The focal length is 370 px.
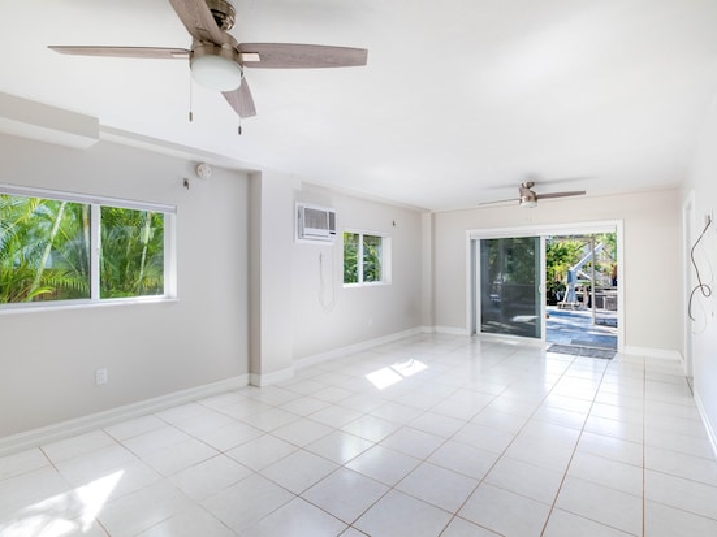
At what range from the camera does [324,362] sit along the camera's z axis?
207 inches

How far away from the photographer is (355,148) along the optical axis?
3532 millimetres

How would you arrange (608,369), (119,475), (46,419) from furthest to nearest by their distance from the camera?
(608,369) → (46,419) → (119,475)

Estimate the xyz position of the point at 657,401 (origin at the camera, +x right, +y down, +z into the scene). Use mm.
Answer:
(2986, 1324, 3647)

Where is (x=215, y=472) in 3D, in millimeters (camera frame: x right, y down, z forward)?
(-956, 1365, 2470)

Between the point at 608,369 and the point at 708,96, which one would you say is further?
the point at 608,369

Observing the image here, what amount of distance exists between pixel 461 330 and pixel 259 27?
6379mm

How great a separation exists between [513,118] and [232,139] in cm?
236

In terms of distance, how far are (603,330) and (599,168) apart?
16.1 ft

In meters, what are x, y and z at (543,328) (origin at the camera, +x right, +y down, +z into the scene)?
(3.22, 1.04, 6.39)

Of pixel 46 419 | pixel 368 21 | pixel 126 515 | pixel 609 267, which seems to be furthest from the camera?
pixel 609 267

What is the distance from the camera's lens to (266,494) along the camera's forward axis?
7.30 ft

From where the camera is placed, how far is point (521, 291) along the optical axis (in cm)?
666

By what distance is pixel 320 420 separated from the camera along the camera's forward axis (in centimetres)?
327

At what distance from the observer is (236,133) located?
3.13 meters

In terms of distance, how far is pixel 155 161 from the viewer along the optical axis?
352cm

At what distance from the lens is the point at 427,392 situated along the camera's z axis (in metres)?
4.00

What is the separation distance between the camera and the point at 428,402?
145 inches

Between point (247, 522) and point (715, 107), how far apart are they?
3.88 metres

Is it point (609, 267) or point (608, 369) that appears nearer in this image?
point (608, 369)

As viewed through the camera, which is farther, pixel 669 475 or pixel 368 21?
pixel 669 475

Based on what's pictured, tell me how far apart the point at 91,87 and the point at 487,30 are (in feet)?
7.80

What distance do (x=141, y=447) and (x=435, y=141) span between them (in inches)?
136
